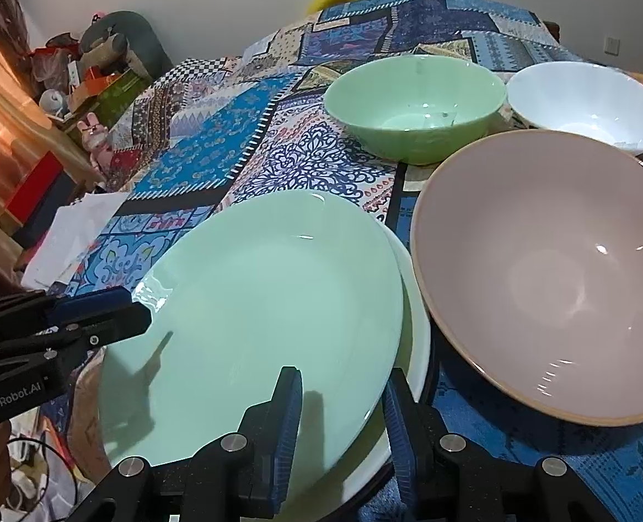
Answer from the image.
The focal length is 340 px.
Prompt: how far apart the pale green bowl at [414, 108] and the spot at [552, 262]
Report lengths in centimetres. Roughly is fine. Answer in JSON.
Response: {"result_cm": 20}

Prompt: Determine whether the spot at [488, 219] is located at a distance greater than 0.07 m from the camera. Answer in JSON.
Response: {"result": true}

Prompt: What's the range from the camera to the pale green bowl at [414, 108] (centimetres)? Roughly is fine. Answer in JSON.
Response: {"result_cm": 29}

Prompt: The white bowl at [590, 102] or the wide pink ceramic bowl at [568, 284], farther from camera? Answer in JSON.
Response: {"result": "white bowl"}

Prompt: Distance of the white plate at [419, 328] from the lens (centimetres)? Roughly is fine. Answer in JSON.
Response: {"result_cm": 13}

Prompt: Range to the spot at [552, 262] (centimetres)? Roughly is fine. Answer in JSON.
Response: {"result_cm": 15}

